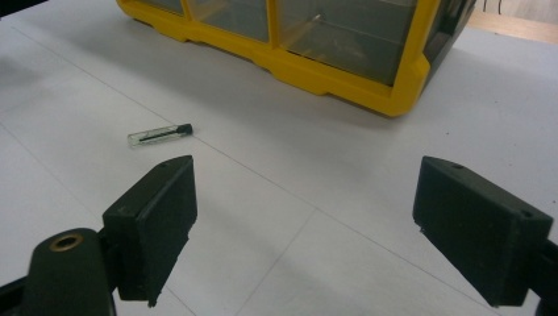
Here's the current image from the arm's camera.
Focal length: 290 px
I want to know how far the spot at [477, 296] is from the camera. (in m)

The depth is 0.153 m.

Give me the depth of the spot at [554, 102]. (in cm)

Estimated at 24.2 cm.

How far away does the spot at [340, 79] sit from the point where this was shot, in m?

I'd estimate 0.236 m.

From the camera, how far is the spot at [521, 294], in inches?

About 2.7 in from the camera.

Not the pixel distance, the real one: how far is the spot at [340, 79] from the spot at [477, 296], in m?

Roughly 0.172 m.

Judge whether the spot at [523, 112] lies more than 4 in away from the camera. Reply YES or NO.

YES.

